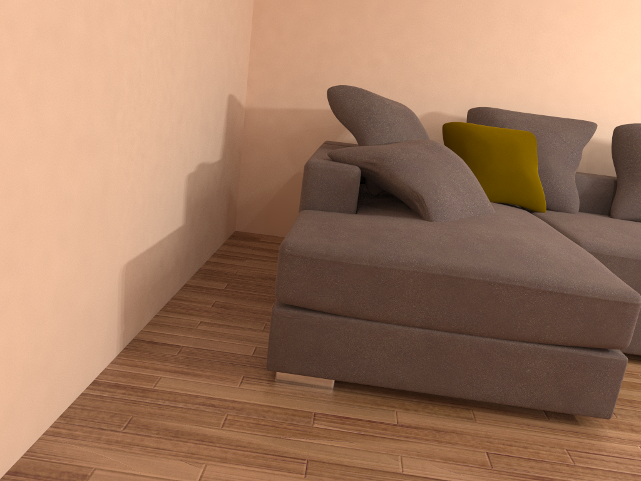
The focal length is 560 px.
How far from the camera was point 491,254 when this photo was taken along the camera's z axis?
79.2 inches

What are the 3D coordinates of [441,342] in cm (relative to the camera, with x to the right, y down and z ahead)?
(43, 36, 197)

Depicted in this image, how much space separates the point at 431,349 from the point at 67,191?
1.30 meters

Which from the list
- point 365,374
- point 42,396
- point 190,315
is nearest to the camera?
point 42,396

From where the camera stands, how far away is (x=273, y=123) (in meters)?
3.89

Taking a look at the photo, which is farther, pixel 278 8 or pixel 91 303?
pixel 278 8

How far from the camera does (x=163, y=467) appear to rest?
156cm

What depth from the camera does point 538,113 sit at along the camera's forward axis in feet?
12.3

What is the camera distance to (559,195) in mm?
3233

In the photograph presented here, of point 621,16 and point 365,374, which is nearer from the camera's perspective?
point 365,374

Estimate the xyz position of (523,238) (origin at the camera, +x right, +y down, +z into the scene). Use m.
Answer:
(0.82, -0.01, 2.25)

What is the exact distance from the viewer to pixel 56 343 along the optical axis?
1645mm

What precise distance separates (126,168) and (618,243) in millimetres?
2143

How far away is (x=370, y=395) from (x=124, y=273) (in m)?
1.03

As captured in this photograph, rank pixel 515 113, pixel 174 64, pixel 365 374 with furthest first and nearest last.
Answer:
pixel 515 113 > pixel 174 64 > pixel 365 374

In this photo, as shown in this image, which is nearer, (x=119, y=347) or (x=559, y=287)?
(x=559, y=287)

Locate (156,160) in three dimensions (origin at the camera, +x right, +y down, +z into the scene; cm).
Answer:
(-67, -33, 228)

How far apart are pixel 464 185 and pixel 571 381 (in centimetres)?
100

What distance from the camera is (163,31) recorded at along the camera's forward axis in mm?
2161

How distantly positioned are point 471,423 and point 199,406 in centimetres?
95

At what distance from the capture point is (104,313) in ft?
6.43

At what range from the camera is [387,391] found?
2.11m

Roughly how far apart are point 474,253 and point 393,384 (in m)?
0.56
